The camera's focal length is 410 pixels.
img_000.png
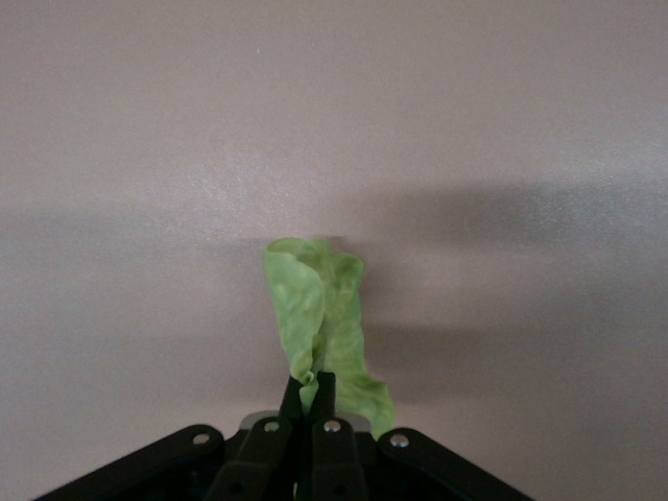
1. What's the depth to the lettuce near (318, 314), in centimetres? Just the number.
15.5
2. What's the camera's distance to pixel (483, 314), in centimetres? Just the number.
22.0
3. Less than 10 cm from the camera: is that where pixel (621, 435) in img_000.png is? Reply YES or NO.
NO
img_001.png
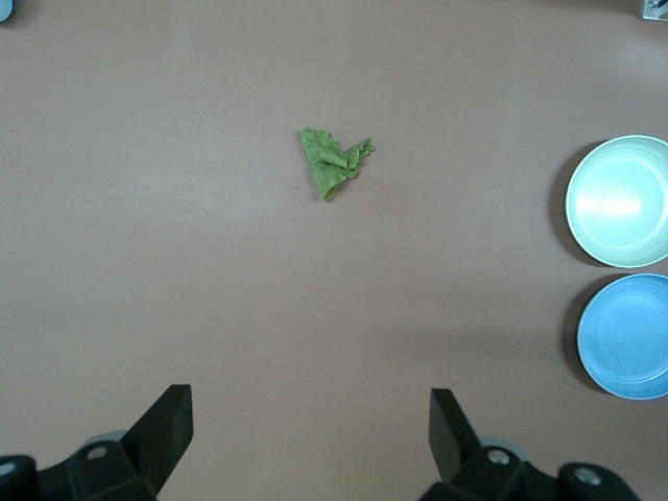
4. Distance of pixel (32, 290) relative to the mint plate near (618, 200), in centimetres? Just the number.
93.8
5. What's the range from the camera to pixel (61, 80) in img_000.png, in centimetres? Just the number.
22.7
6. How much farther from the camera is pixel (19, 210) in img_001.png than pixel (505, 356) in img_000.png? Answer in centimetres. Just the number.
41.5
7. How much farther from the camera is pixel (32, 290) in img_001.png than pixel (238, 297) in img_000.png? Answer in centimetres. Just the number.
41.3
